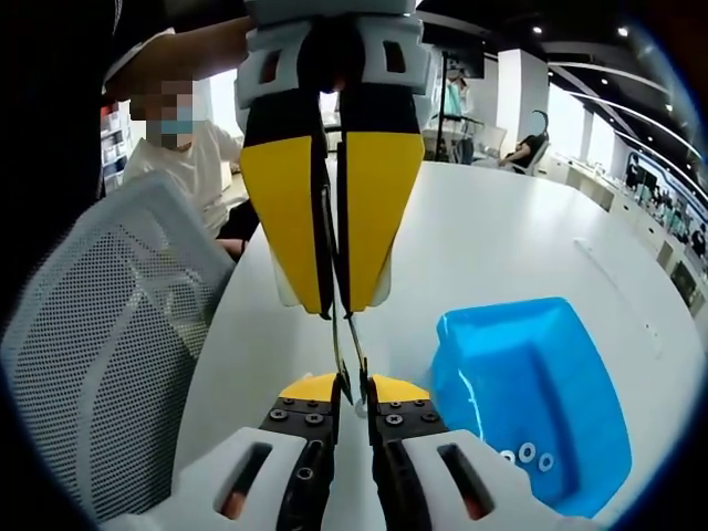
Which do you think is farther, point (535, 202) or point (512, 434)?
point (535, 202)

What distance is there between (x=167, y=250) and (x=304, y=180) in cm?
23.0

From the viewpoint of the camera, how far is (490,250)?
276 millimetres

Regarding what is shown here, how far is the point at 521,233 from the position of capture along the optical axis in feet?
1.025

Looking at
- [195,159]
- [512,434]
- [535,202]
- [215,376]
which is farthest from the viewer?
[195,159]

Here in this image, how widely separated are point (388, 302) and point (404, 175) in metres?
0.169

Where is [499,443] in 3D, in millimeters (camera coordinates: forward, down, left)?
(101, 114, -94)

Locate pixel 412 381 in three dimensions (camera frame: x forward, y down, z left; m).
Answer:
(0.151, 0.079, -0.039)

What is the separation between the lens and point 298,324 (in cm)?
19.4

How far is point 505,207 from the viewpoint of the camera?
0.393 meters

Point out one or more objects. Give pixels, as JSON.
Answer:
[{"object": "tweezers", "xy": [337, 349]}]

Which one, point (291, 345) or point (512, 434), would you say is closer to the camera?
point (512, 434)

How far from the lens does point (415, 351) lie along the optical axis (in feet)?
0.561

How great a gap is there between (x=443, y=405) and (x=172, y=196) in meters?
0.318

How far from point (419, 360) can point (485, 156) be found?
11.136 ft

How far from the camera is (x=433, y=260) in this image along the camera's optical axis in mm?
261

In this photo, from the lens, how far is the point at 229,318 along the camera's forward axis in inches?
7.77

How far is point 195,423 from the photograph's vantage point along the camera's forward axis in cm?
11.4
